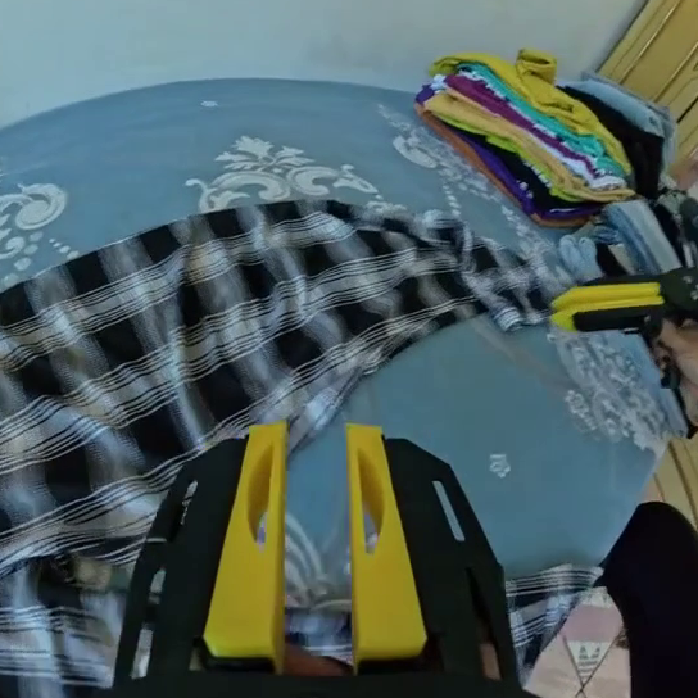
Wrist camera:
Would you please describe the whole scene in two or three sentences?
A black and white plaid cloth is spread across a blue bed covering decorated with pale ornate designs. A pile of colorful folded clothes sits toward the upper right, near a pale wall. A black and yellow gripper is in the foreground, and another similar one is at the right, by the end of the cloth.
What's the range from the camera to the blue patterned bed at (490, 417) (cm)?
32.8
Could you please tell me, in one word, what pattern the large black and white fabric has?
Plaid
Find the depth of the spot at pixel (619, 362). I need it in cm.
48.4
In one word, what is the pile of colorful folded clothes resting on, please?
Bed
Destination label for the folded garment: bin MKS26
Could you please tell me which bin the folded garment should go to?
The folded garment should go to bin MKS26.
